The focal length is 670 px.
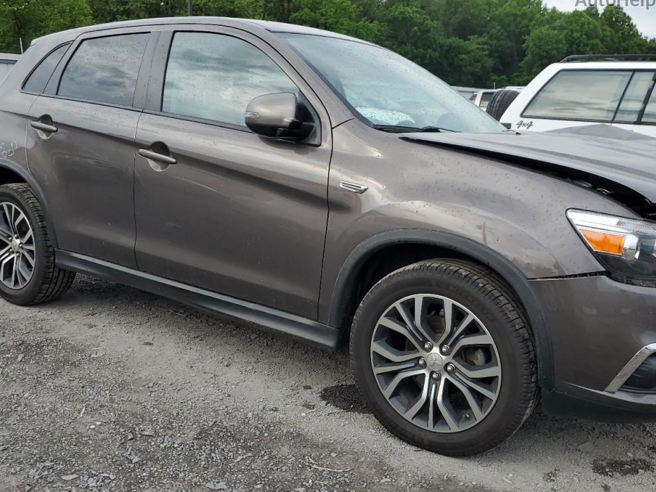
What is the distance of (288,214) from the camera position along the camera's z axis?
2.98 meters

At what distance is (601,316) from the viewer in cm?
227

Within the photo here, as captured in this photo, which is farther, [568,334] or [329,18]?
[329,18]

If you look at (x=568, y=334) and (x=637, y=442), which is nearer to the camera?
(x=568, y=334)

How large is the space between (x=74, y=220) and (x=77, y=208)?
0.08 metres

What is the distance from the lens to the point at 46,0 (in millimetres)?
50528

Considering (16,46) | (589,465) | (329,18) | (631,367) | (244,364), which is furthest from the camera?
(329,18)

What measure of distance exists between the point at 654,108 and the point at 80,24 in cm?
5336

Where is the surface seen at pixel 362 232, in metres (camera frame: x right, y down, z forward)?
(0.14, -0.05, 2.76)

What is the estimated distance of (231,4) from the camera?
2541 inches

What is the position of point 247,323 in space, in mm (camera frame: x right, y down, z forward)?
(-390, 378, 3272)

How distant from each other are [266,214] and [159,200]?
0.69 meters

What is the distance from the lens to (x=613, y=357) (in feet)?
7.50

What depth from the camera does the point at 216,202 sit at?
3.20m

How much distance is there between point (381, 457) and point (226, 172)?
1.46m

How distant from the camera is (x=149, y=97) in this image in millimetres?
3567

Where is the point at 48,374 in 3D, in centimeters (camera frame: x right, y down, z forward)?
(-140, 65, 344)

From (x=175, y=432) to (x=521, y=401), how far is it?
1453 mm

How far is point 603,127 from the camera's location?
11.9 feet

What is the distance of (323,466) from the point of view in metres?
2.63

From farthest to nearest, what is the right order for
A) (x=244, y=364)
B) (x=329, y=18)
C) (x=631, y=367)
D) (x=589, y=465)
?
(x=329, y=18), (x=244, y=364), (x=589, y=465), (x=631, y=367)

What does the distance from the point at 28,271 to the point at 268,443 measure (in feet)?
7.46

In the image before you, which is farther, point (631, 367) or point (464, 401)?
point (464, 401)
